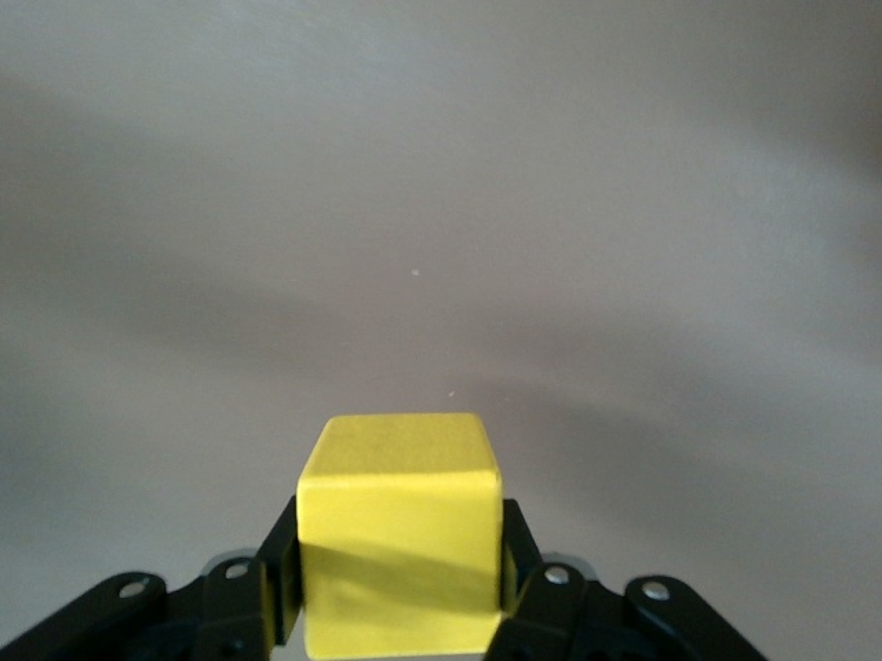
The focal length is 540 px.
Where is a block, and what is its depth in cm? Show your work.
Location: (400, 492)
Endpoints: (299, 539), (500, 531)
Apparent span = sqrt((500 - 299)^2 + (539 - 531)^2) = 201 px
Real span: about 4.8 cm
Depth = focal length * real span / apparent span = 540 * 4.8 / 201 = 12.9 cm
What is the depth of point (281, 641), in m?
0.123
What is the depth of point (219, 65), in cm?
31.3
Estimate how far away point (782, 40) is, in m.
0.288
